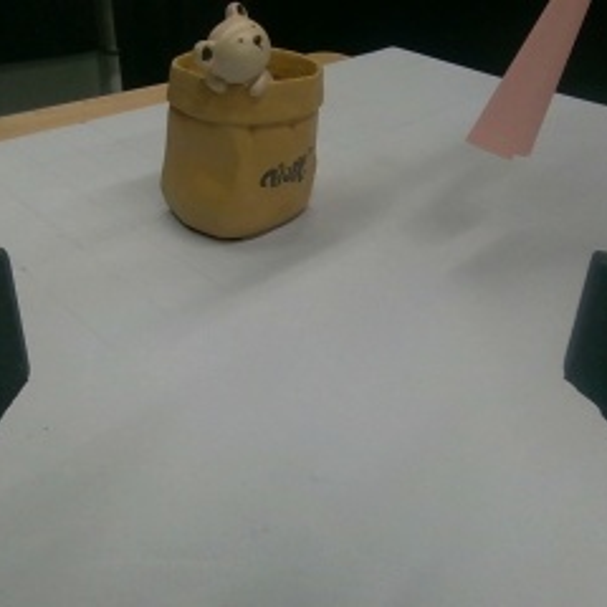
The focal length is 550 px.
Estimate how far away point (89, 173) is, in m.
0.337
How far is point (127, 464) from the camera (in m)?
0.173
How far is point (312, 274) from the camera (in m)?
0.264
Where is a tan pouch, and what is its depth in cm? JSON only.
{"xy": [239, 153], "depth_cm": 25.5}
